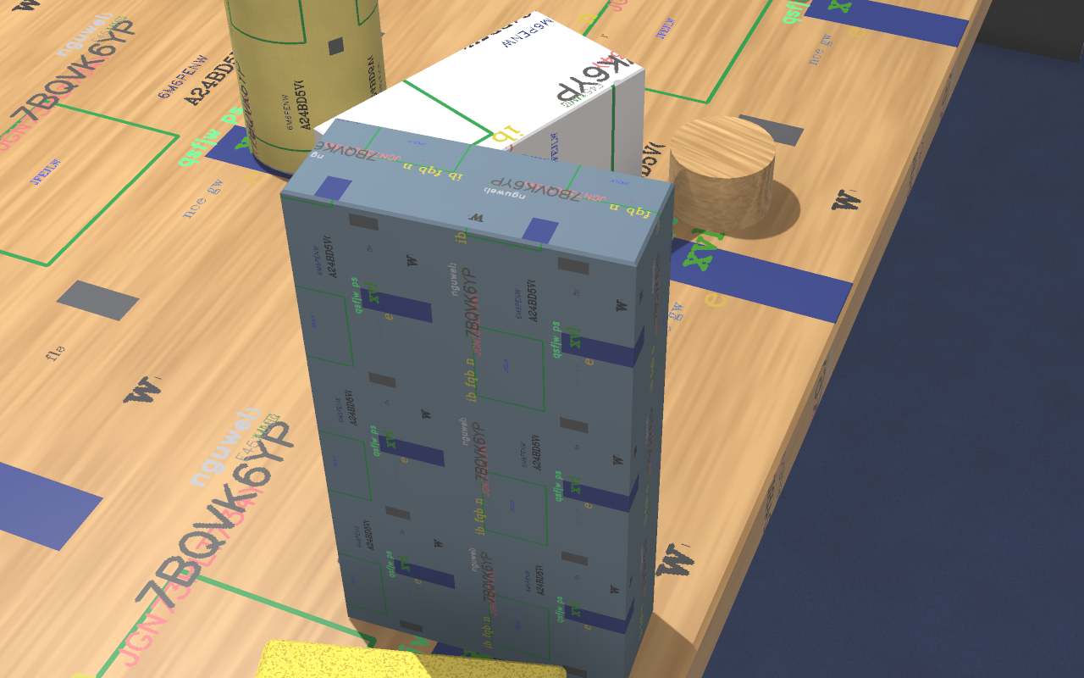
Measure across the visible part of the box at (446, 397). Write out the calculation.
Physical size ≈ 10.3 cm
Edges: (312, 391), (662, 408)
Size in pixels = sqrt((662 - 312)^2 + (408 - 391)^2) = 350 px
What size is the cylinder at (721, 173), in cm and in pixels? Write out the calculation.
Physical size ≈ 5.3 cm
Edges: (719, 231), (724, 116)
Size in pixels = sqrt((724 - 719)^2 + (231 - 116)^2) = 115 px
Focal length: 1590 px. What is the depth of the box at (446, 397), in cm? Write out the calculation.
Depth = focal length * physical size / size in pixels = 1590 * 10.3 / 350 = 46.8 cm
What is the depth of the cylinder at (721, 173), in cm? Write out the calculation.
Depth = focal length * physical size / size in pixels = 1590 * 5.3 / 115 = 73.3 cm
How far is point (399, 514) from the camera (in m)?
0.49
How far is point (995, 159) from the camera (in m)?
1.86
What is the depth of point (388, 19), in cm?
82.3
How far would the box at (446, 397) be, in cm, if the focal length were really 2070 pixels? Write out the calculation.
Depth = focal length * physical size / size in pixels = 2070 * 10.3 / 350 = 60.9 cm
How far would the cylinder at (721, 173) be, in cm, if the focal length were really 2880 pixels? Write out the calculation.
Depth = focal length * physical size / size in pixels = 2880 * 5.3 / 115 = 132.7 cm
